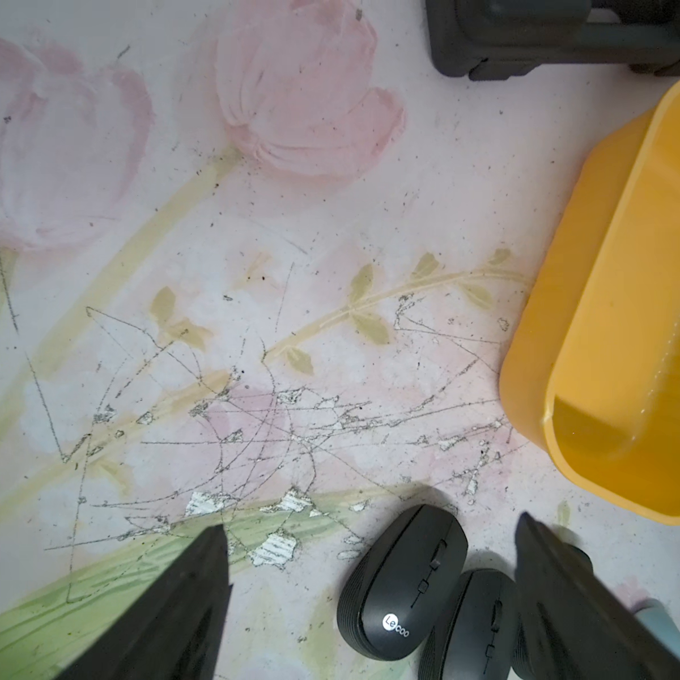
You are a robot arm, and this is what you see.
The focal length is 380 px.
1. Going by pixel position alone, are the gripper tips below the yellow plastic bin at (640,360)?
Yes
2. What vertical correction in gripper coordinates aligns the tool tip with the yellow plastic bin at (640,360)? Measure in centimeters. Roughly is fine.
7 cm down
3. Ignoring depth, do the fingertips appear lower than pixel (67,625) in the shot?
No
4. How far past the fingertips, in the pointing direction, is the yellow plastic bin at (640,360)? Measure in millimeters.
196 mm
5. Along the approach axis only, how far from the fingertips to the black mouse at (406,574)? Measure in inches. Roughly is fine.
3 in
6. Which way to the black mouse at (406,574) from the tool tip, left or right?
Right
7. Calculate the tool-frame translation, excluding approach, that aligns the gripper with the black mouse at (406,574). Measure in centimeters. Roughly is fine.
2 cm to the right, 14 cm down
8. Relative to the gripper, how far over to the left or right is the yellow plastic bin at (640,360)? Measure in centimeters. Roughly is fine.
21 cm to the right
